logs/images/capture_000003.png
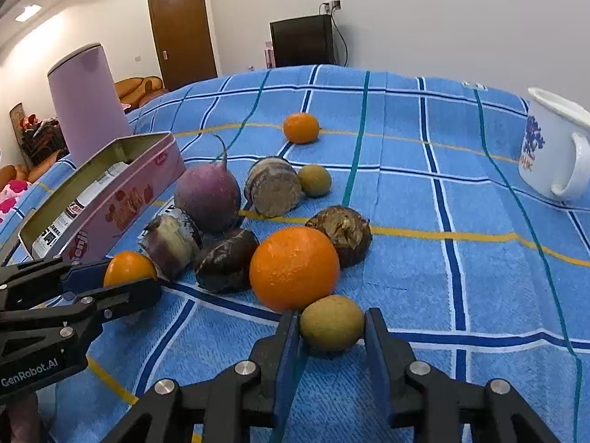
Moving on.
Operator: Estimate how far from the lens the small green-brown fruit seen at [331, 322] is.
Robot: 110 millimeters
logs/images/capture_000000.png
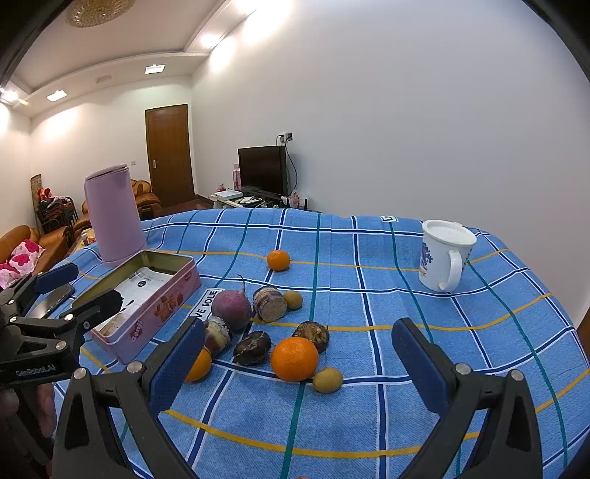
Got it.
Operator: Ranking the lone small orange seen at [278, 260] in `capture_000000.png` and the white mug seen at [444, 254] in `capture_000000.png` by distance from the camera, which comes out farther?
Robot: the lone small orange
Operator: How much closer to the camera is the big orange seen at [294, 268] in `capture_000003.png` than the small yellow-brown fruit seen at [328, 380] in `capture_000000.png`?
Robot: 60 millimeters
